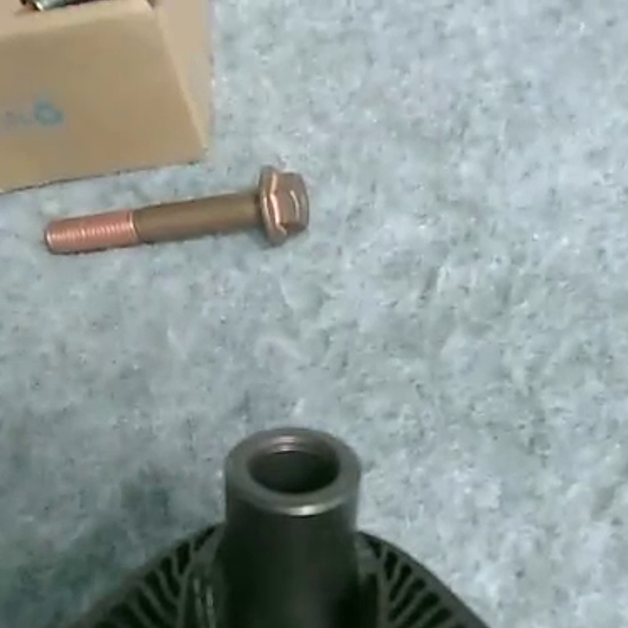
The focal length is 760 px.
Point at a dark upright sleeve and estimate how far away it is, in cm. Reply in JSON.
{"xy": [291, 547], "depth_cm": 10.7}
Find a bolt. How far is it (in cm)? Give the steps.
Pixel: (179, 218)
Edges: (85, 214), (308, 204)
Apparent size = sqrt((308 - 85)^2 + (214 - 204)^2) = 223 px
Actual size: about 6.5 cm
Distance = focal length * actual size / apparent size = 760 * 6.5 / 223 = 22.2 cm
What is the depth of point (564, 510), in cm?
16.5
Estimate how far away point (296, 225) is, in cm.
20.3
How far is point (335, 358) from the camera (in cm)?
19.1
